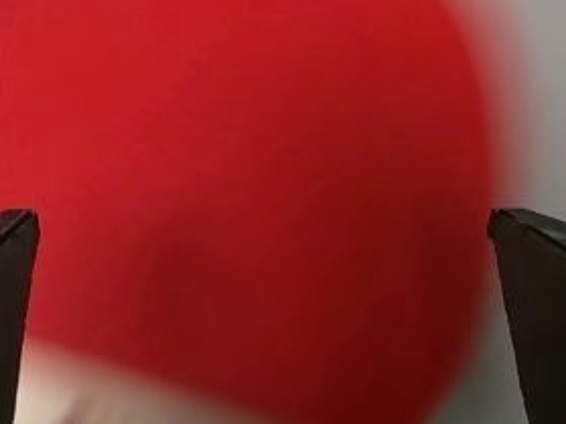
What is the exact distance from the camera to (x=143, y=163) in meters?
0.191

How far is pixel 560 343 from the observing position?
0.107 m

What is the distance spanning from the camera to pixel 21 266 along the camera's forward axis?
11.1cm

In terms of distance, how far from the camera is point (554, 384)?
109 mm

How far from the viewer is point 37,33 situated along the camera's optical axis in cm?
20.1

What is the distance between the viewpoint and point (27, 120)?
0.634 ft

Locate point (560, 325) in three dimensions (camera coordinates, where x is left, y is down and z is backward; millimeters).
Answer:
(-36, 15, -108)

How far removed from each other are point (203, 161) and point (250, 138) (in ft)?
0.042

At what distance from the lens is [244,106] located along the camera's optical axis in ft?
0.649

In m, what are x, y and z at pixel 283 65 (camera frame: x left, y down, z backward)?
(0.000, -0.037, -0.202)

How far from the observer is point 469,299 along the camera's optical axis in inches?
7.65

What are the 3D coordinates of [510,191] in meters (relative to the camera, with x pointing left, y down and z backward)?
(-0.056, -0.005, -0.207)

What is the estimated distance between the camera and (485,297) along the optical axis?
0.195 meters
